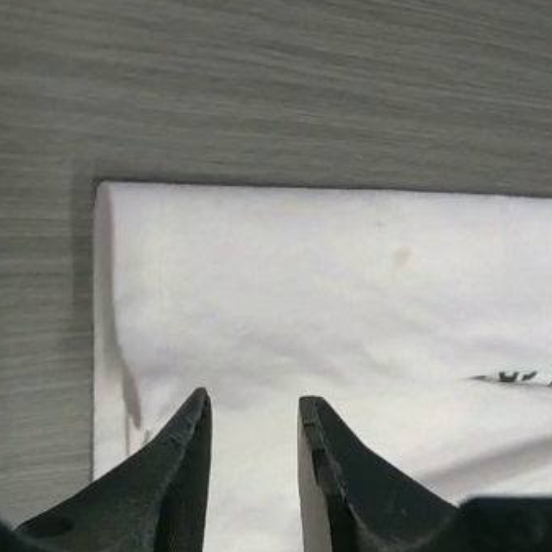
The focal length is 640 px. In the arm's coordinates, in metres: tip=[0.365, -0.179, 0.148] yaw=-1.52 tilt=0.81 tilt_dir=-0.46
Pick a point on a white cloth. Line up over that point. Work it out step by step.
White cloth: pixel (363, 299)
Spot straight below the gripper: (116, 316)
Offset right in the picture ≈ 0.120 m
Offset up in the picture ≈ 0.000 m
Picture right, in the arm's axes = (cos(yaw), sin(yaw)) = (cos(-1.52), sin(-1.52)) = (0.051, -0.999)
Picture up, in the arm's axes = (-sin(yaw), cos(yaw)) = (0.999, 0.051)
Move = offset right × picture right + offset up × picture up = 0.120 × (0.051, -0.999) + 0.000 × (0.999, 0.051) = (0.006, -0.120) m
New position = tip + move = (0.365, -0.179) + (0.006, -0.120) = (0.371, -0.299) m
Length of the move = √(0.006² + (-0.120)²) = 0.120 m
Lined up before moving (within 0.02 m)? 0.120 ≥ 0.02, so no
